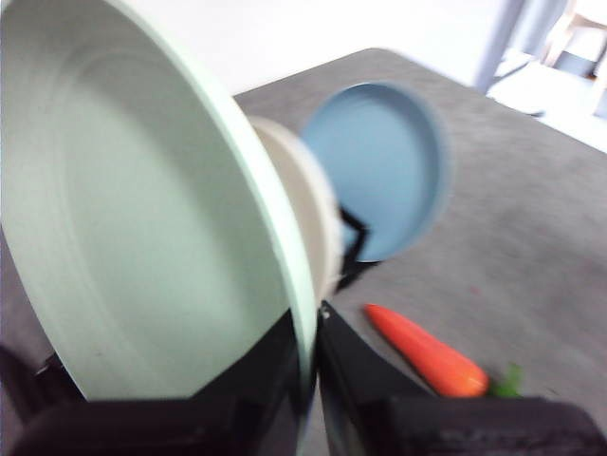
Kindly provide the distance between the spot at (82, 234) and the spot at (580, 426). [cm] 20.5 centimeters
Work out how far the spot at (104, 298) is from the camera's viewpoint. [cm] 21.0 centimeters
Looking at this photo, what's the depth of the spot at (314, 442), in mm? 380 millimeters
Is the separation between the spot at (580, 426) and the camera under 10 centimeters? Yes
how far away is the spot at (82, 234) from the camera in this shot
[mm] 202 millimeters
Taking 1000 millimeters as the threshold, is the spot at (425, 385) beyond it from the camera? No
